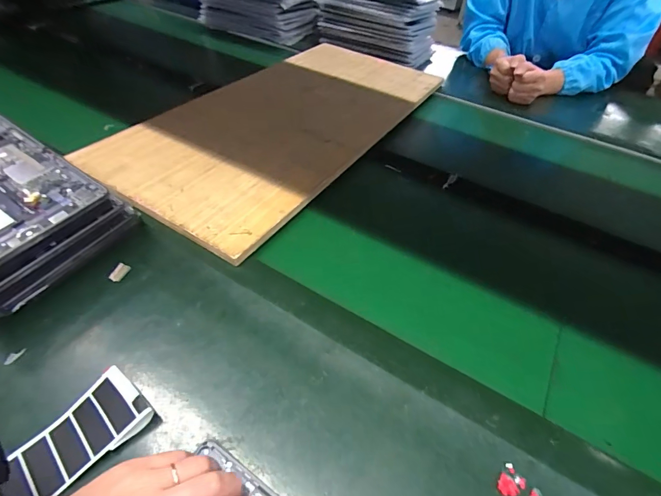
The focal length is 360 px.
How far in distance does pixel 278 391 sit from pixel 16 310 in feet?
0.930

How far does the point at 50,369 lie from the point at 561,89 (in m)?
1.111

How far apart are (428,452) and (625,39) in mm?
1088

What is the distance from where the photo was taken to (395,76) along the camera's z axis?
2.807ft

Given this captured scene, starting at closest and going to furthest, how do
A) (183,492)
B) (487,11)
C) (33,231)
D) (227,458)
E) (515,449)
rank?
(183,492) → (227,458) → (515,449) → (33,231) → (487,11)

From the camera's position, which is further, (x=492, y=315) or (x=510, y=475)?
(x=492, y=315)

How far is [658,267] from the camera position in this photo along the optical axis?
490 mm

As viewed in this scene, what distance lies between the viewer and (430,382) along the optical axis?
1.183 feet

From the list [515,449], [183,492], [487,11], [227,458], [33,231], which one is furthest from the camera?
[487,11]

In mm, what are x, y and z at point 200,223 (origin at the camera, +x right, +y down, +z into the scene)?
(-167, -31, 467)

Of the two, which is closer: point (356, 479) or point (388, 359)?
point (356, 479)

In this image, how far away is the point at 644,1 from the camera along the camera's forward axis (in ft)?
2.809

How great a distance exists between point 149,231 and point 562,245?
59.0 cm

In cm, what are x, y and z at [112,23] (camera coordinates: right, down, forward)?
(-64.5, -66.6, 108.2)

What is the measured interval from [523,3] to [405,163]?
28.75 inches

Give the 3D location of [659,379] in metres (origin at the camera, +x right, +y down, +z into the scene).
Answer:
(0.351, 0.140, 0.388)

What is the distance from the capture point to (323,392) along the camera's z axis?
350mm

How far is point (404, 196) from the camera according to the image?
60.9 cm

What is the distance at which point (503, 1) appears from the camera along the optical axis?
3.231 ft

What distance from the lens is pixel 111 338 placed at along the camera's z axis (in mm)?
384

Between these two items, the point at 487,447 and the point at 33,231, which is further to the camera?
the point at 33,231

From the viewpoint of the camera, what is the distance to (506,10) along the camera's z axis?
3.263 feet

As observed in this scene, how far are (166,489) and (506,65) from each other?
0.944 meters
